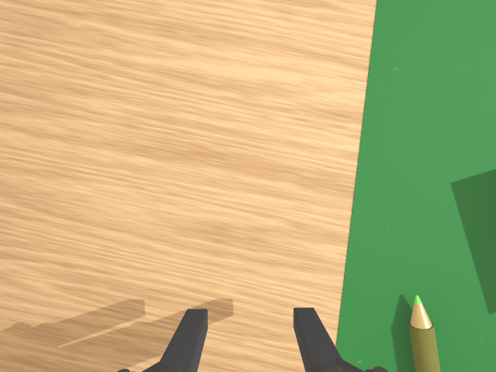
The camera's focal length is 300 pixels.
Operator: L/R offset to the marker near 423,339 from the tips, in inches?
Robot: Right by 3.8 in.
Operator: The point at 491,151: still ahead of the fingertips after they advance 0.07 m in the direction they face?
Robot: No.
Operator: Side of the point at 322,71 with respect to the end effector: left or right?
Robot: Right.
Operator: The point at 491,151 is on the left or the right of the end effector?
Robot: Right.
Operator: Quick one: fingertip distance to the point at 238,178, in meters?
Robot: 0.078 m.
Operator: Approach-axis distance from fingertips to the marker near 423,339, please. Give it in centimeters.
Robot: 2.4 cm.
